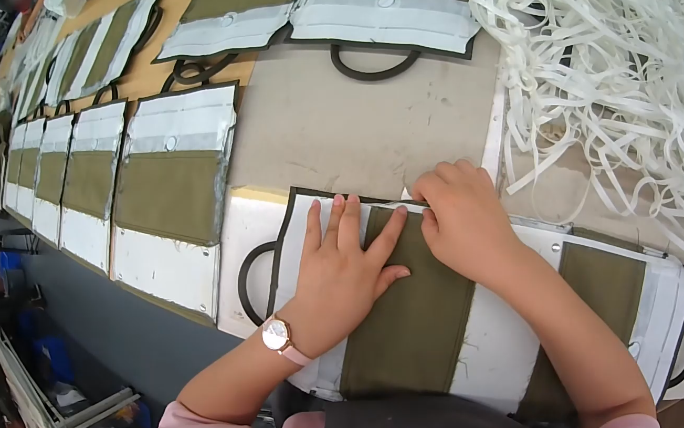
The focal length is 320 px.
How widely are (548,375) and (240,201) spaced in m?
0.421

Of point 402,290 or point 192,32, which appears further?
point 192,32

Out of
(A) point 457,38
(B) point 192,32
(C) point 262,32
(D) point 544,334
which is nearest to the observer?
(D) point 544,334

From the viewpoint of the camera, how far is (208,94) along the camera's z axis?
40.6 centimetres

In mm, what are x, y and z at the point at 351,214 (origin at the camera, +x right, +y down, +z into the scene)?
(10, 0, 313)

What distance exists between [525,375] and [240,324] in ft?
1.141

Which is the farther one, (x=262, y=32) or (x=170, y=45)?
(x=170, y=45)

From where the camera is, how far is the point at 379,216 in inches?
13.44

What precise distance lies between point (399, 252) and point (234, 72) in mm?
335

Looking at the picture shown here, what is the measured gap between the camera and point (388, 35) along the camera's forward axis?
0.344 metres

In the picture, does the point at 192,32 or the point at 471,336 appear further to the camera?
the point at 192,32

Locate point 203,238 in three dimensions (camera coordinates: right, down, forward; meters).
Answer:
(-0.182, 0.028, 0.396)

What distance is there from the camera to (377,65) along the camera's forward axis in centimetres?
34.7

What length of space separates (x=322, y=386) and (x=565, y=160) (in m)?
0.382

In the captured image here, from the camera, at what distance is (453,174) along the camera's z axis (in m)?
0.280

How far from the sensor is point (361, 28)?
0.357 metres

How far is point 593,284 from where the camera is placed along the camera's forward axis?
0.272m

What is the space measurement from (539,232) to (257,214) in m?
0.324

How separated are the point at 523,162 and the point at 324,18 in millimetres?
306

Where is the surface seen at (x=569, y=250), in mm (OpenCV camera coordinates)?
(241, 35, 282)

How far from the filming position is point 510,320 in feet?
0.961

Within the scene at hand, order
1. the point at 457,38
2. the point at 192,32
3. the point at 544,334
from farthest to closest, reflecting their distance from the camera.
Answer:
the point at 192,32 > the point at 457,38 > the point at 544,334

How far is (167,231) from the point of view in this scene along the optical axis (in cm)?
41.6
